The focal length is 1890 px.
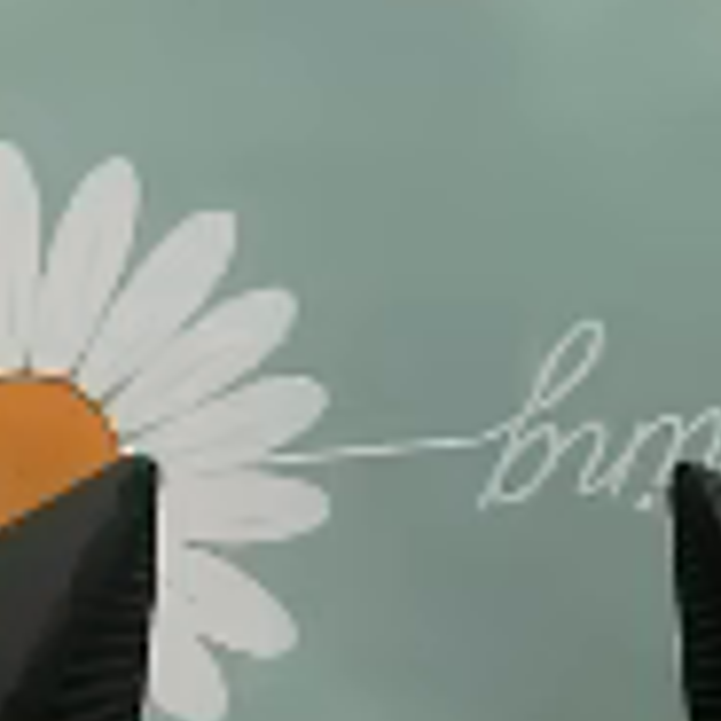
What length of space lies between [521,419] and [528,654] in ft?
0.157

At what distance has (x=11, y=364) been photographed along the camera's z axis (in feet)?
1.102

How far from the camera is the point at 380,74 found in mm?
361

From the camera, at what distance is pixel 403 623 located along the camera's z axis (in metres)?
0.372

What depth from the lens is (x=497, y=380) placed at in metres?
0.376

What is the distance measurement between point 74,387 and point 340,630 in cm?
7.1

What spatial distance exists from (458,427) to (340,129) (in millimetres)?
64

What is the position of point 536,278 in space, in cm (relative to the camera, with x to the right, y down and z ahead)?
(3.5, -1.7, 37.8)

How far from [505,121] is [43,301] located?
9.9cm

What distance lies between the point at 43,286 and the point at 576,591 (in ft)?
0.418

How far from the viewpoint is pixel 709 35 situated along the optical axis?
390mm

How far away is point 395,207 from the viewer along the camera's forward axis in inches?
14.34

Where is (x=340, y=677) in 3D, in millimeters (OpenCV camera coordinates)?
(-4, 61, 367)

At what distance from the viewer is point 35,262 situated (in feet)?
1.103

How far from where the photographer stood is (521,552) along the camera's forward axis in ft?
1.251

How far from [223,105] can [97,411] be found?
2.39 inches

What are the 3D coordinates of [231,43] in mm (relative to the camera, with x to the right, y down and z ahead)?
(-24, -59, 348)

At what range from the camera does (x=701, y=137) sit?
39.2 cm
